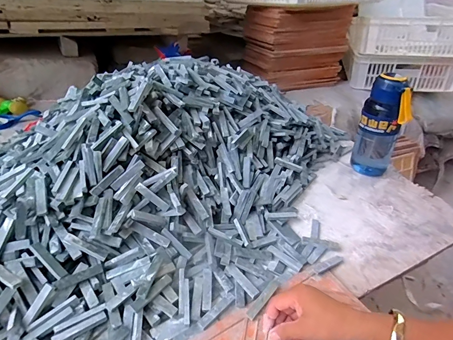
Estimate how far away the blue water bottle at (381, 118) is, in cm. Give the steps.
Edge pixels: (403, 76), (359, 173)
True size ≈ 23.0 cm
Size in pixels = √((403 − 359)² + (173 − 76)²) = 107 px
Focal length ≈ 310 px
Distance = focal length × true size ÷ size in pixels = 310 × 23.0 ÷ 107 = 66.6 cm
